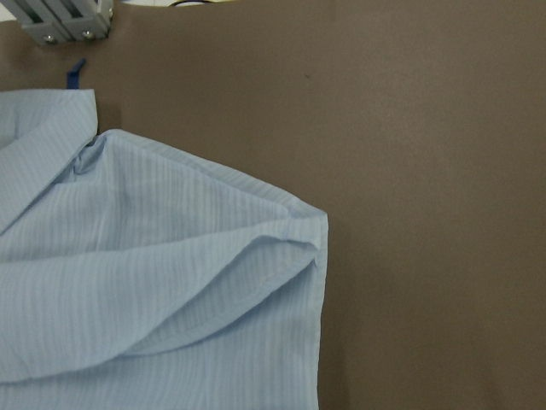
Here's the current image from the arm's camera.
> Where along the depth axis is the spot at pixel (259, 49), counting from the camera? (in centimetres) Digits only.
30.1
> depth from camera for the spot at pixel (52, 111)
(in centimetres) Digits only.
29.9
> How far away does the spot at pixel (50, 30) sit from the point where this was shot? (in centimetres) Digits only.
30.4
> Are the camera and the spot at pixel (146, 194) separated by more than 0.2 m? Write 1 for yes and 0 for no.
1
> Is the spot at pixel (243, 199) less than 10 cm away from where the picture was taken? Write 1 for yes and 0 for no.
0
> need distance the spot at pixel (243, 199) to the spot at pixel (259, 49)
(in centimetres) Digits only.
12.1
